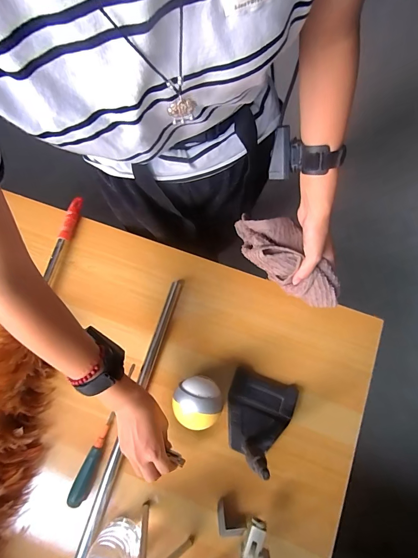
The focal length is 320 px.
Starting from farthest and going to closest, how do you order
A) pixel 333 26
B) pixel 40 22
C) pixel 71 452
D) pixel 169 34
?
1. pixel 71 452
2. pixel 333 26
3. pixel 169 34
4. pixel 40 22

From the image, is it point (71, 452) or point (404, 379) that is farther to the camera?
point (404, 379)

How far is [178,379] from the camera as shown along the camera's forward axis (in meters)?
0.540

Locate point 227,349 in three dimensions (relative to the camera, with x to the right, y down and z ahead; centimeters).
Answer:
(3.2, 12.3, 55.6)

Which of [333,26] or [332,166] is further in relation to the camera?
[332,166]

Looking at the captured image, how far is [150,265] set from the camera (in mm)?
611

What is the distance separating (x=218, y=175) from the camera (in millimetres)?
466

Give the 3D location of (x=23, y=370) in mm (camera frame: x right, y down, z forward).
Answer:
(-286, 141, 494)

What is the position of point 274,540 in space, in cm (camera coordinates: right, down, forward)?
(9.6, 38.3, 47.0)

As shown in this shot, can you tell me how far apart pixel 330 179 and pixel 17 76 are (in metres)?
0.355

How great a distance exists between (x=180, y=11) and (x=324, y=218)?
1.047 feet

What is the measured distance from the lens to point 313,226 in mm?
450

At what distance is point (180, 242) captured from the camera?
67.6cm

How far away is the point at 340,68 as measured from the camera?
13.35 inches

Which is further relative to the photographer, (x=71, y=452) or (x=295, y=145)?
(x=71, y=452)

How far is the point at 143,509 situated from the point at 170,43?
1.859ft

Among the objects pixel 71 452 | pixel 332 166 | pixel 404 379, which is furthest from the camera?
pixel 404 379

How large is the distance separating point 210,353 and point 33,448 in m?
0.309

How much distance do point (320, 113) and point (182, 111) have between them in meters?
0.206

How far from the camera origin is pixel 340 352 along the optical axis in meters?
0.547

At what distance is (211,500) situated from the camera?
0.489m

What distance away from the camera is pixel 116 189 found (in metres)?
0.499

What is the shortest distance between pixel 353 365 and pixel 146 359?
347 millimetres
